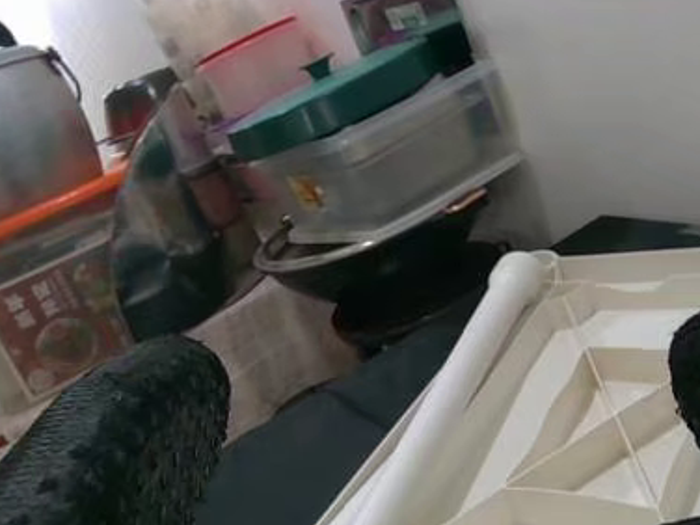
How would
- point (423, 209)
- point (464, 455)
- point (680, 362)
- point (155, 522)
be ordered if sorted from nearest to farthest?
point (155, 522), point (680, 362), point (464, 455), point (423, 209)

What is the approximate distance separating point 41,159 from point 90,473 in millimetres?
1038

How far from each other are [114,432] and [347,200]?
84.7 cm

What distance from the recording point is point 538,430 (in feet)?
1.822

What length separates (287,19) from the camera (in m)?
1.159

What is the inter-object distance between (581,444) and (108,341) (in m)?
0.726

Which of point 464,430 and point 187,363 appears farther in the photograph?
point 464,430

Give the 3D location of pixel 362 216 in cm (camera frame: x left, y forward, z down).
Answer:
(-1.6, 91.9, -5.3)

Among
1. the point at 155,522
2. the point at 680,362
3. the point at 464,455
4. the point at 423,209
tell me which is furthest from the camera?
the point at 423,209

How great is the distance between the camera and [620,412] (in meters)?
0.485

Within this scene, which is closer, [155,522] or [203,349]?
[155,522]

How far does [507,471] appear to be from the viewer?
0.530m

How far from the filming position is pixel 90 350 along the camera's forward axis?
102.6 cm

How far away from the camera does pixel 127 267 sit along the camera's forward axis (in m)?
1.041

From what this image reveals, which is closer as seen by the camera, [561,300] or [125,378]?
[125,378]

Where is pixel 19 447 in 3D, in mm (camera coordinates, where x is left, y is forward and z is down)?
(30, 72, 17)

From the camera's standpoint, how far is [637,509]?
16.01 inches

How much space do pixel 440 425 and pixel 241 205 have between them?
26.31 inches

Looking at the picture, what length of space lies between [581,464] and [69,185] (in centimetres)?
79.6

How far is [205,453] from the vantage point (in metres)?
0.094

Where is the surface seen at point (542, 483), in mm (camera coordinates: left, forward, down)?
(-126, 484, 145)

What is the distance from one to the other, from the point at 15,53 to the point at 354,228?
0.506m

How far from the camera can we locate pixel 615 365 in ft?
1.845
